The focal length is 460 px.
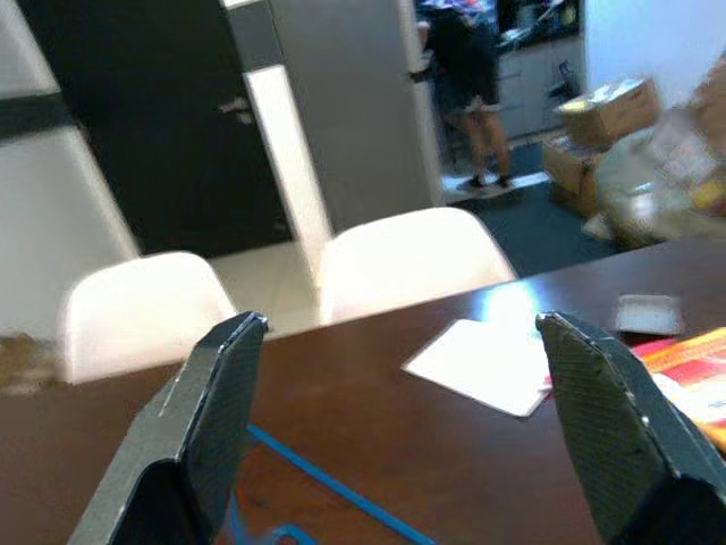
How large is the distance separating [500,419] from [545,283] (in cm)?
26.4

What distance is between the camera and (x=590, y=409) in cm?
8.7

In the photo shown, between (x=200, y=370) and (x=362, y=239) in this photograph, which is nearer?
(x=200, y=370)

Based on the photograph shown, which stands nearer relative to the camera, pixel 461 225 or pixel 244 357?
pixel 244 357

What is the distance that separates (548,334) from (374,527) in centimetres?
29.5

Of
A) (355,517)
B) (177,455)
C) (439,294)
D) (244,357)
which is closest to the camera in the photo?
(177,455)

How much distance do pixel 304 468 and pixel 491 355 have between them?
8.84 inches

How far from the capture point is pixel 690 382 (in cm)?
37.6

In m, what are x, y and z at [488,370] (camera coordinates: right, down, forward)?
(0.126, 0.102, 0.475)

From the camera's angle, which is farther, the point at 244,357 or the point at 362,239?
the point at 362,239

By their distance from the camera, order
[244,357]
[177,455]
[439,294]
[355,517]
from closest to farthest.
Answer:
[177,455] → [244,357] → [355,517] → [439,294]

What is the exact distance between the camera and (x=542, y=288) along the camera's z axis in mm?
601

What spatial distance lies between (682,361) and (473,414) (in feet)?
0.615

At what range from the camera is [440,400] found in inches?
17.88

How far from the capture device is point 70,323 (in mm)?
756

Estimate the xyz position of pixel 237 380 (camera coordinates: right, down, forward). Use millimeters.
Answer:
(-25, 21, 89)

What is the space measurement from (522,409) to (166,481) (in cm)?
39.8

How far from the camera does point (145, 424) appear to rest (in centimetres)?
7.3

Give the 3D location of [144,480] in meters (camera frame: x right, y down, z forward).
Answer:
(-0.031, 0.029, 0.064)

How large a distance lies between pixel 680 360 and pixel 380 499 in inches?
11.30

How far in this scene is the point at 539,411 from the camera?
406mm

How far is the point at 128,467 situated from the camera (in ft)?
0.214

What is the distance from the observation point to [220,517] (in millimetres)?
78
